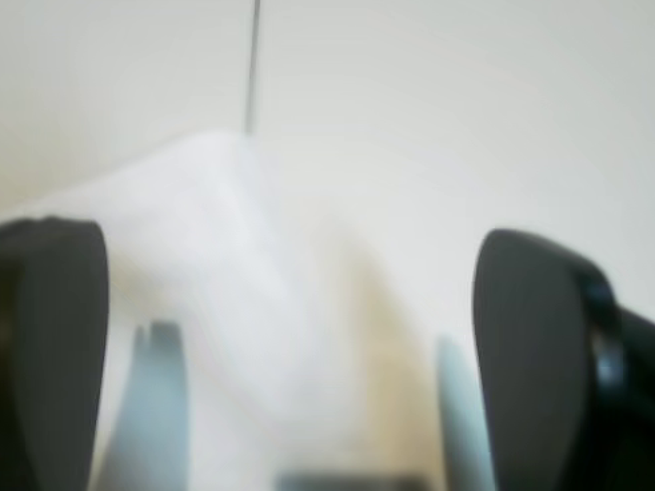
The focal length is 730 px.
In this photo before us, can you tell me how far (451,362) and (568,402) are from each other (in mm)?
99

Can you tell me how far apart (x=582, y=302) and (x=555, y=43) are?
13.4cm

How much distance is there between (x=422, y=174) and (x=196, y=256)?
0.199 feet

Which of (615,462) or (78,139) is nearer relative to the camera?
(615,462)

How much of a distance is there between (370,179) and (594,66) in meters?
0.065

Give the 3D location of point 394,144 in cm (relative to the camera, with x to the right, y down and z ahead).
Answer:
(1.7, -2.5, 19.3)

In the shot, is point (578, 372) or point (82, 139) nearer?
point (578, 372)

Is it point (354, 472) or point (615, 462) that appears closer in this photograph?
point (615, 462)

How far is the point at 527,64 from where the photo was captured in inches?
7.81

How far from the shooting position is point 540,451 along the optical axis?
0.286 feet

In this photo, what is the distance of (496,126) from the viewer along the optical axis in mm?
194

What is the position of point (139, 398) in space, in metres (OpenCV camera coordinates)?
(-0.046, 0.037, 0.174)

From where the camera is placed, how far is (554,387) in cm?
8.6

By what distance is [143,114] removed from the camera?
193mm

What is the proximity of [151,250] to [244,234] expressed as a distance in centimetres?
2.4

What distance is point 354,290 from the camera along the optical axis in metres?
0.183

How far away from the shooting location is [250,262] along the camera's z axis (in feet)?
0.601

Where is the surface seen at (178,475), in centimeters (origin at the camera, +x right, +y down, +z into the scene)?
(-3.6, 5.5, 16.9)

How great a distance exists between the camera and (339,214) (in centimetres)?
18.8

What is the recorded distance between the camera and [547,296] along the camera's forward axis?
9.2 cm

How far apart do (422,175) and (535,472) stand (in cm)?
11.2
